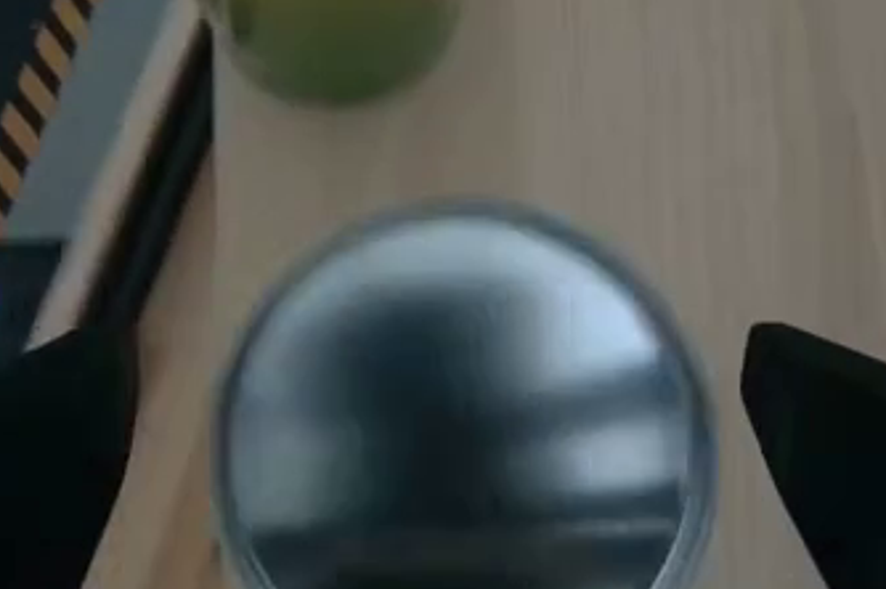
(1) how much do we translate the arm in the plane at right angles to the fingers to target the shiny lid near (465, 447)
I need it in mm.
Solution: Right by 0 mm, down by 11 mm.
